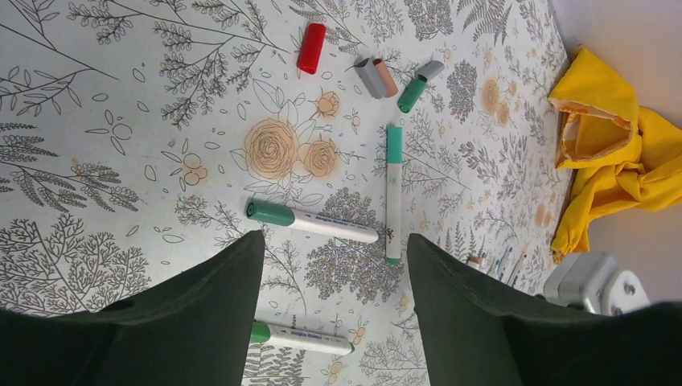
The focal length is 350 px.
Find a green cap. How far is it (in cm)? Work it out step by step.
Location: (264, 212)
Endpoints: (247, 209), (295, 218)
Span in the image = sqrt((295 - 247)**2 + (218 - 209)**2) = 49 px
Real span ~ 3.2 cm
Depth = focal length * real span / span in the image = 350 * 3.2 / 49 = 22.9 cm
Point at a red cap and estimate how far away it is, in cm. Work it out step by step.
Location: (311, 47)
Endpoints: (305, 72), (317, 23)
Span in the image = sqrt((317 - 305)**2 + (72 - 23)**2) = 50 px
Real span ~ 3.3 cm
Depth = focal length * real span / span in the image = 350 * 3.3 / 50 = 23.1 cm
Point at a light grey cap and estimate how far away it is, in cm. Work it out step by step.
Location: (365, 68)
Endpoints: (361, 61), (382, 97)
Span in the image = sqrt((382 - 361)**2 + (97 - 61)**2) = 42 px
Real span ~ 3.2 cm
Depth = focal length * real span / span in the image = 350 * 3.2 / 42 = 26.7 cm
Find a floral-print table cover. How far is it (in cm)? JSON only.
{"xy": [169, 122], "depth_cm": 18.4}
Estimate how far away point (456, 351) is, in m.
0.088
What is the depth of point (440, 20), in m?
0.318
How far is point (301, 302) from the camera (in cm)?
26.3
